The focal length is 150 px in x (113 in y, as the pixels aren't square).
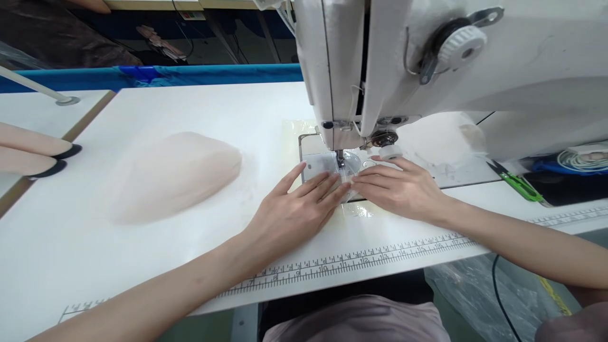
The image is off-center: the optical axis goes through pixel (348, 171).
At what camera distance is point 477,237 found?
0.603 feet

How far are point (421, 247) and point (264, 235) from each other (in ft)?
0.640

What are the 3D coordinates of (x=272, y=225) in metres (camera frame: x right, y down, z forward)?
(-0.079, 0.074, 0.157)

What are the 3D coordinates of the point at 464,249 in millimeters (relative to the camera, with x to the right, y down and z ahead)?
(156, 139, 203)

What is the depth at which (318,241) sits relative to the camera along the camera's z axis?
7.87 inches

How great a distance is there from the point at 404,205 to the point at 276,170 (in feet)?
0.681

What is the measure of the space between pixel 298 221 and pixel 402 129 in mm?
277

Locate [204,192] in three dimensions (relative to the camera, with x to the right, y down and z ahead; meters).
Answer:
(-0.199, 0.038, 0.209)

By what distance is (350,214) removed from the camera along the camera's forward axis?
0.720 feet

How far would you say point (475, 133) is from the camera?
0.286 meters

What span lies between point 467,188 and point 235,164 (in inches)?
15.24

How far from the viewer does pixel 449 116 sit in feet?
1.052

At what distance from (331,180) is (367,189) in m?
0.064

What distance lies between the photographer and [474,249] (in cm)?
20.4

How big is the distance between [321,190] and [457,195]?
0.221 m

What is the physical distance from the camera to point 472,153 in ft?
0.954

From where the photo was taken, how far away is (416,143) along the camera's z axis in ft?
0.938

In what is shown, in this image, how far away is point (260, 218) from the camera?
162 millimetres
